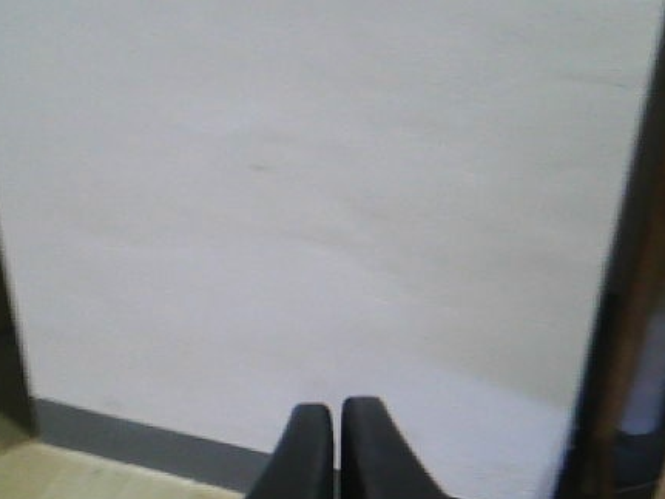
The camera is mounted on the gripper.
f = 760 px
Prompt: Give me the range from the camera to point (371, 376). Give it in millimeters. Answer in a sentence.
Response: The depth is 1119 mm.

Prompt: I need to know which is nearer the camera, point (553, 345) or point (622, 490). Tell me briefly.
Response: Point (553, 345), I think.

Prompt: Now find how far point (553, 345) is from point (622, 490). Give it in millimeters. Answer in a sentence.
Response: It comes to 485 mm.

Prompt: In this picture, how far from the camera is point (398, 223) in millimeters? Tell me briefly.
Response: Roughly 989 mm from the viewpoint.

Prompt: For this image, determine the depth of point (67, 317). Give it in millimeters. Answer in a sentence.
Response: The depth is 1236 mm.

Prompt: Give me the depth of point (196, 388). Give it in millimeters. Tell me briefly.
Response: Around 1232 mm.

